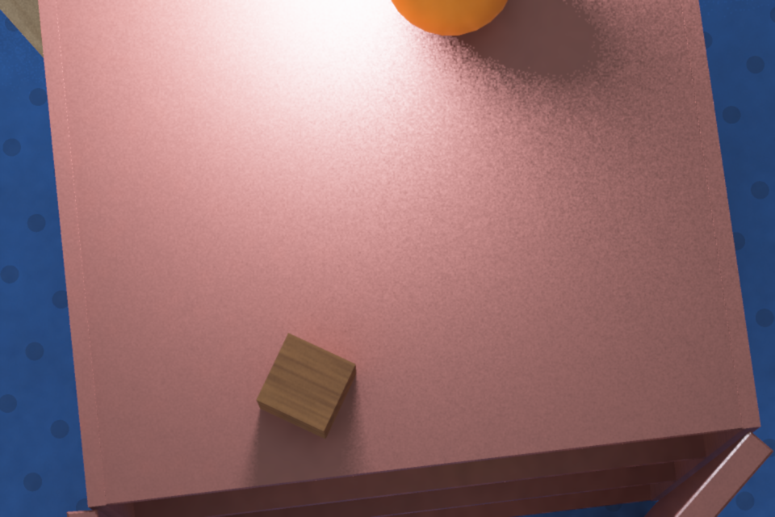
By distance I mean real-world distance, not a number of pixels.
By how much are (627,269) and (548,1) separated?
132mm

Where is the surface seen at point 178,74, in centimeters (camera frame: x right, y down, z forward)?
(-9.7, -8.5, 117.0)

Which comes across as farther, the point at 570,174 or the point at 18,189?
the point at 18,189

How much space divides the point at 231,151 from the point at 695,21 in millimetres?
225

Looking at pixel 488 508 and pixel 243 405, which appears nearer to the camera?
pixel 243 405

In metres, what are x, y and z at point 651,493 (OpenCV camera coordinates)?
(0.161, 0.143, 1.538)

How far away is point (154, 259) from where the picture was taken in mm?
1155

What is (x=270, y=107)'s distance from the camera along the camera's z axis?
116.7 centimetres

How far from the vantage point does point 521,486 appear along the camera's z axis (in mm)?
1405

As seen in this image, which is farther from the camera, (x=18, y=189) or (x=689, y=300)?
(x=18, y=189)

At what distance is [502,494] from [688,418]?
0.914ft

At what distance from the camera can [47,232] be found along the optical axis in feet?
5.171

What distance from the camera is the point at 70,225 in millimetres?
1157

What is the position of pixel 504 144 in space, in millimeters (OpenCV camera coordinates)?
(54, -53, 1164)

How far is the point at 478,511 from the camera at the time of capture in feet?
5.041

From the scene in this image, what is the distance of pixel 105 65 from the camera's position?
117.1 cm

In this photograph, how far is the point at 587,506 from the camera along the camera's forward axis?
1537 millimetres

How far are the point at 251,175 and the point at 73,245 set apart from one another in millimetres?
88

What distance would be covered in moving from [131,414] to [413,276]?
143 mm

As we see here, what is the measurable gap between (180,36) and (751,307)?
0.527m

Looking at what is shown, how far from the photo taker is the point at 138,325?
1150 mm
